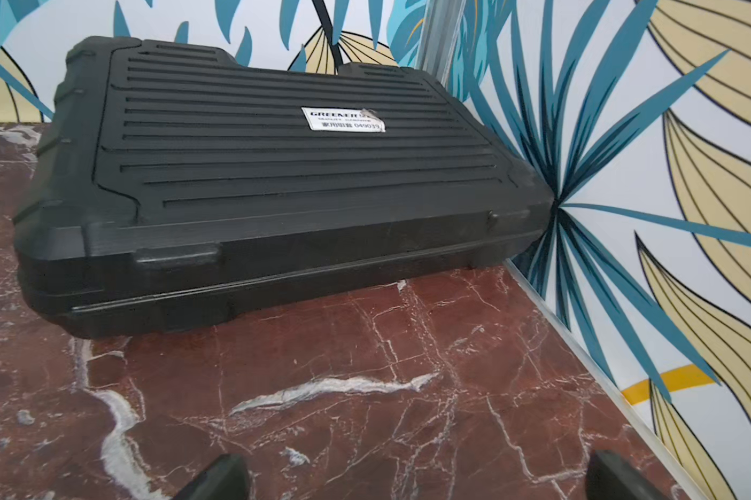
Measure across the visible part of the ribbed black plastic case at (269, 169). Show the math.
Physical size: about 34.1 cm
Edge pixels: (25, 194), (505, 146)
Size in the image = sqrt((505 - 25)^2 + (194 - 146)^2) = 482 px
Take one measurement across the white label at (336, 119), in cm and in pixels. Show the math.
Physical size: about 6.8 cm
Edge pixels: (306, 119), (383, 121)
Size in the image = sqrt((383 - 306)^2 + (121 - 119)^2) = 77 px
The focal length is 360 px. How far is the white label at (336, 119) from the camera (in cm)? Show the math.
Distance from the camera = focal length * physical size / size in the image = 360 * 6.8 / 77 = 31.8 cm
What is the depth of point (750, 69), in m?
0.226
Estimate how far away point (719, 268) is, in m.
0.256
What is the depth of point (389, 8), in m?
0.452
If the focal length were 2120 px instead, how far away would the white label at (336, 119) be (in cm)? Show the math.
Distance from the camera = focal length * physical size / size in the image = 2120 * 6.8 / 77 = 187.2 cm
